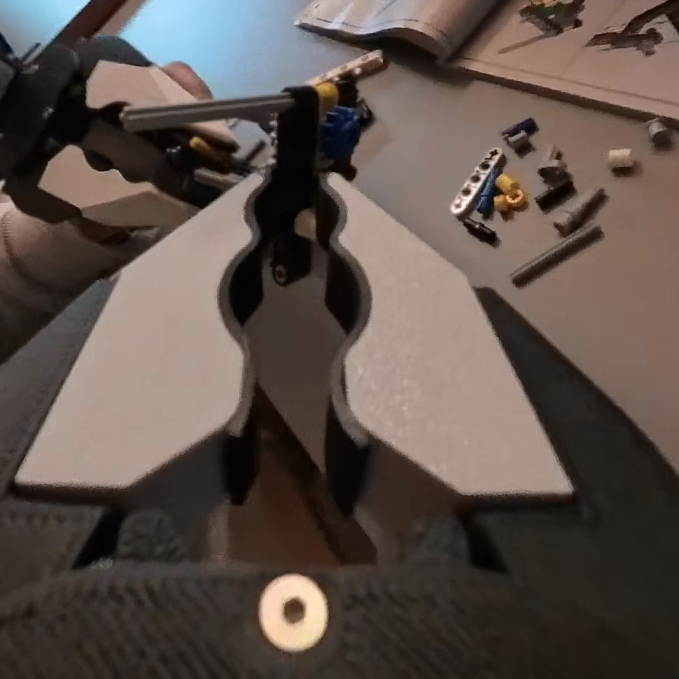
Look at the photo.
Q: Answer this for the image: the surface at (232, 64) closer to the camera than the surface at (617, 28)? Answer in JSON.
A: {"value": false}
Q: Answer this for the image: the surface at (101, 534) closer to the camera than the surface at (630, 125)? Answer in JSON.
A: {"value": true}
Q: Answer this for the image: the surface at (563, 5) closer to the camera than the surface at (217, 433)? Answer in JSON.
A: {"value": false}
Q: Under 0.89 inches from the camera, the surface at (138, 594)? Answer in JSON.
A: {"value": false}
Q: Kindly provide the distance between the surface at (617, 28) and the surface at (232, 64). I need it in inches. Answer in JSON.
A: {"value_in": 12.3}
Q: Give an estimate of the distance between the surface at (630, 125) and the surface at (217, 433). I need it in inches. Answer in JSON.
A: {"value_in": 9.5}
